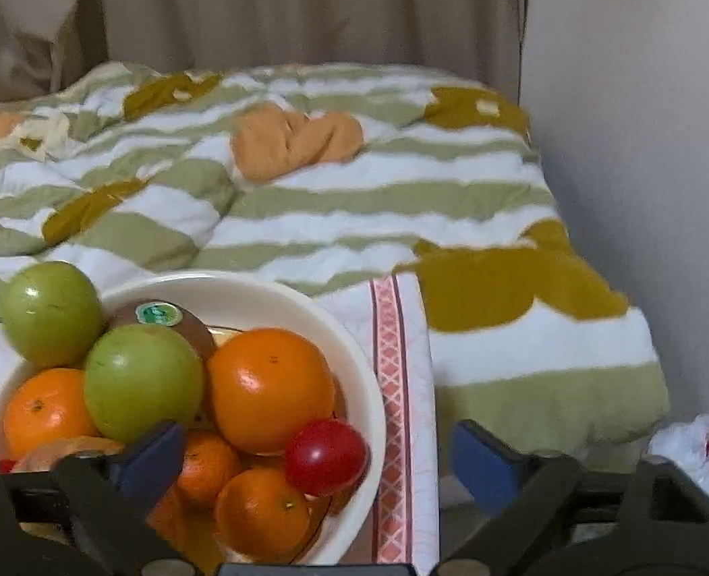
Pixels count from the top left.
1. Quick one: depth of the point at (316, 264)?
(A) 542 millimeters
(B) 1176 millimeters
(C) 2551 millimeters
(D) 250 millimeters
(A)
2. Camera distance of the point at (596, 454)?
(A) 401 millimeters
(B) 209 millimeters
(A)
3. Depth to the point at (582, 338), please.
(A) 198 millimeters
(B) 391 millimeters
(C) 278 millimeters
(B)
4. Give me the depth of the point at (132, 79).
(A) 1074 millimeters
(B) 512 millimeters
(C) 116 millimeters
(D) 244 millimeters
(A)
5. From the camera's viewpoint, is the point at (459, 358) closer in than the point at (84, 71)?
(A) No
(B) Yes
(B)
6. What's the length of the vector from the point at (459, 358) to the point at (316, 264)?
(A) 436 millimeters
(B) 203 millimeters
(C) 298 millimeters
(D) 639 millimeters
(B)
